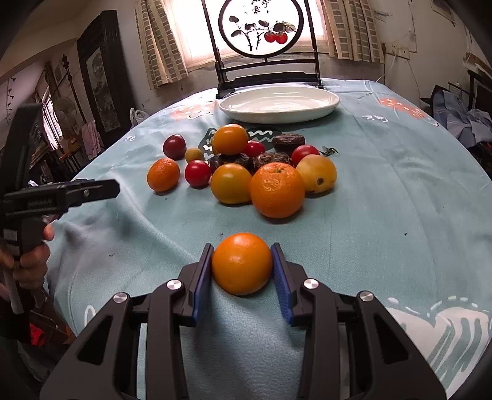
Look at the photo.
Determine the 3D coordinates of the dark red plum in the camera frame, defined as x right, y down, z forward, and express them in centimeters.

-10.7, -8.3, 27.2

